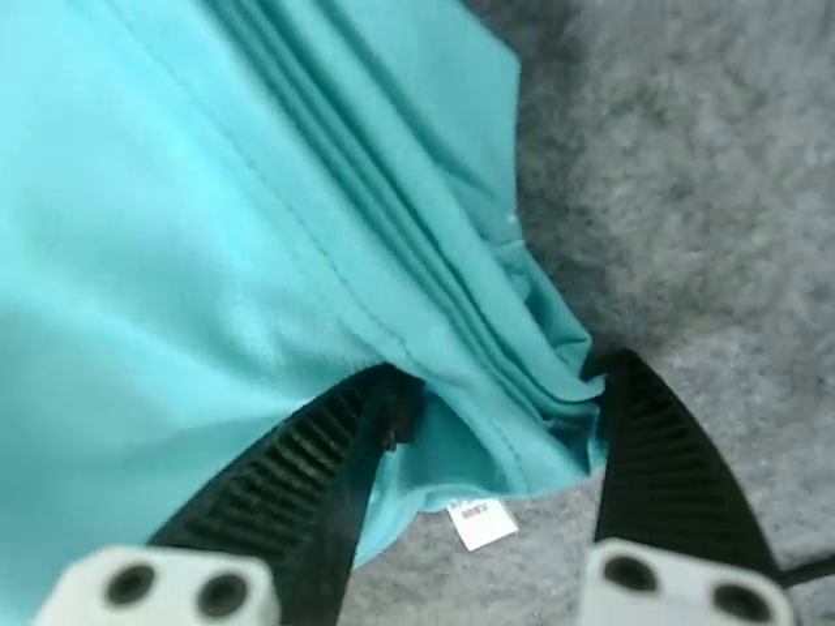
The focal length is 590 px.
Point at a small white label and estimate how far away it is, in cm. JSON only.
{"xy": [476, 521], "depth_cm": 14.2}
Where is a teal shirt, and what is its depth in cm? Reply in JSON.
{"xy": [196, 235], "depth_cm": 10.7}
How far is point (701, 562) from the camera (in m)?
0.073
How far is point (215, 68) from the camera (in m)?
0.087
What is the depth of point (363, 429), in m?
0.105
